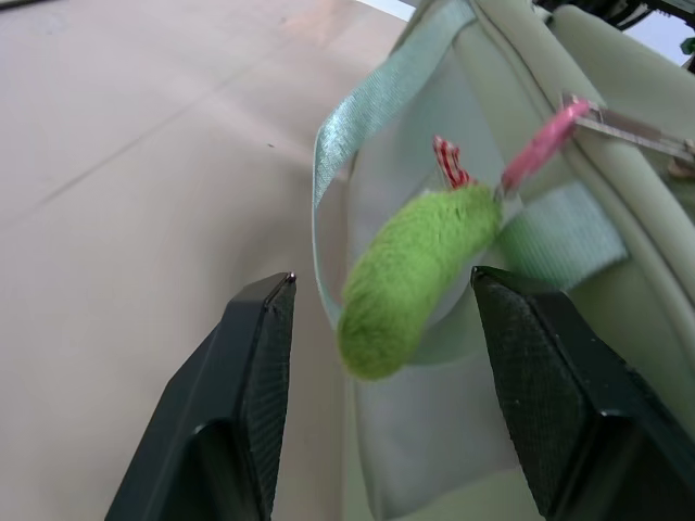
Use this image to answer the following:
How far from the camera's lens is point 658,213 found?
0.075 m

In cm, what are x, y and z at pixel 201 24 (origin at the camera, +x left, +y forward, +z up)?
(14.5, 41.0, 23.2)

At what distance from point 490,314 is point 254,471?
56mm

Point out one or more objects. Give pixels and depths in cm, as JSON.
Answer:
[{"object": "green plush keychain", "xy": [419, 278], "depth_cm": 8.2}]

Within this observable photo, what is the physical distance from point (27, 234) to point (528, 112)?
228 mm

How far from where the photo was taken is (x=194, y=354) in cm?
6.9

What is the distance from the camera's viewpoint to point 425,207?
0.295 ft

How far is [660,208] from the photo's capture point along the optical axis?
0.246ft

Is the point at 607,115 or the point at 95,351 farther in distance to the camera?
the point at 95,351

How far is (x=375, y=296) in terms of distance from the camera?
3.10 inches

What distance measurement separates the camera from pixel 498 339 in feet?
0.284

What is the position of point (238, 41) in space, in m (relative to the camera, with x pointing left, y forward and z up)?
(0.109, 0.409, 0.214)

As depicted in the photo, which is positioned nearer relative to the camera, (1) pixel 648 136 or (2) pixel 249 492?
(2) pixel 249 492

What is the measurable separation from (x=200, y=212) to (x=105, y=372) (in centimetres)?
10.8

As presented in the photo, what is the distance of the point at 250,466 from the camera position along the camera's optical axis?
0.206 feet

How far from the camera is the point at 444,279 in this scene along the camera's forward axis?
87mm
